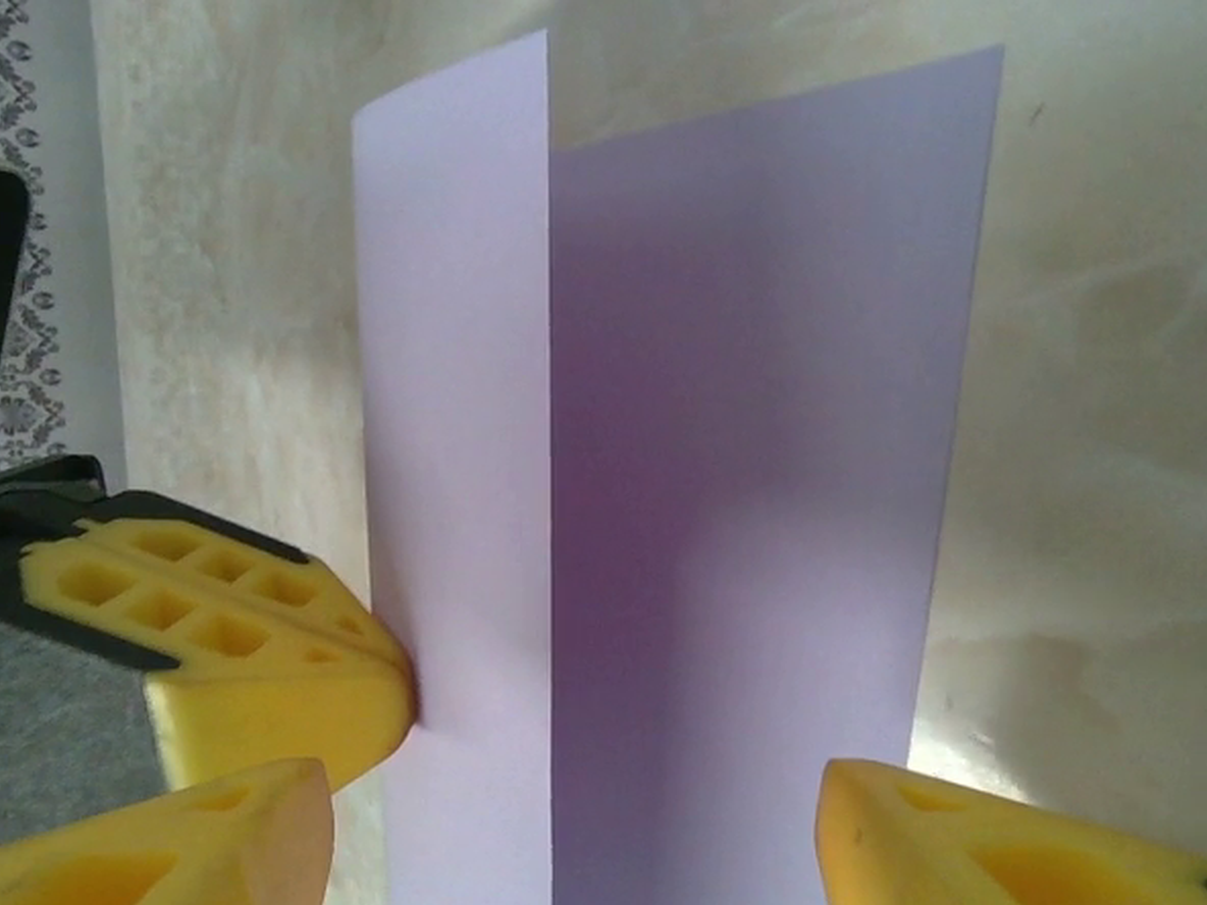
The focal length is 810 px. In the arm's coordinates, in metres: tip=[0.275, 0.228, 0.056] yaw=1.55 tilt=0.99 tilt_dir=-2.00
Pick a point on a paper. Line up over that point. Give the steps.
Paper: at (659, 457)
Going straight down, the gripper lands at: (813, 715)
Offset right in the picture ~ -0.032 m
Offset up in the picture ~ 0.037 m
Picture right, in the arm's axes = (cos(yaw), sin(yaw)) = (cos(1.55), sin(1.55)) = (0.021, 1.000)
Picture up, in the arm's axes = (-sin(yaw), cos(yaw)) = (-1.000, 0.021)
Move = offset right * picture right + offset up * picture up = -0.032 * (0.021, 1.000) + 0.037 * (-1.000, 0.021) = (-0.038, -0.031) m
Goal = tip + move = (0.275, 0.228) + (-0.038, -0.031) = (0.237, 0.197) m
Distance to move = sqrt((-0.038)**2 + (-0.031)**2) = 0.049 m
Lined up already (within 0.02 m)? 0.049 >= 0.02, so no
